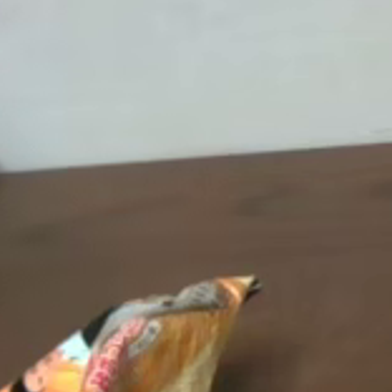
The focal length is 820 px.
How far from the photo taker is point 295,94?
22.82 inches

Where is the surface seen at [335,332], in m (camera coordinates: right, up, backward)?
(0.068, -0.067, -0.392)

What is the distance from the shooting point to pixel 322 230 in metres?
0.486

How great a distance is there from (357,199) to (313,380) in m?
0.181

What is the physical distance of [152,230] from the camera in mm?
517

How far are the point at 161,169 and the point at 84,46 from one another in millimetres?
95

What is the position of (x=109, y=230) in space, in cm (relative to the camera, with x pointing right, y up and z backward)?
(-5.0, -2.2, -52.5)

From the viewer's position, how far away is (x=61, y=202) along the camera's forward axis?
1.879 ft

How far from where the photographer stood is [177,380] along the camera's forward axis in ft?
0.917

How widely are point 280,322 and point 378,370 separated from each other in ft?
0.212

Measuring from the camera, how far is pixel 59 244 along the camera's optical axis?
51.8cm

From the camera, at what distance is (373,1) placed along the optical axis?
0.545 meters

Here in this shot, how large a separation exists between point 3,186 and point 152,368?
35.7 centimetres

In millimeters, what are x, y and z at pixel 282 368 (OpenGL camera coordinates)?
(41, -80, -375)

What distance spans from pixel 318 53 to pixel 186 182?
12.5 cm

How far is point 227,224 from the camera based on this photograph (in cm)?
51.0

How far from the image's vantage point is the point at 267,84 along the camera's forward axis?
579 mm

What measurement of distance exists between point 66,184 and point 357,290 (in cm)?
24.9
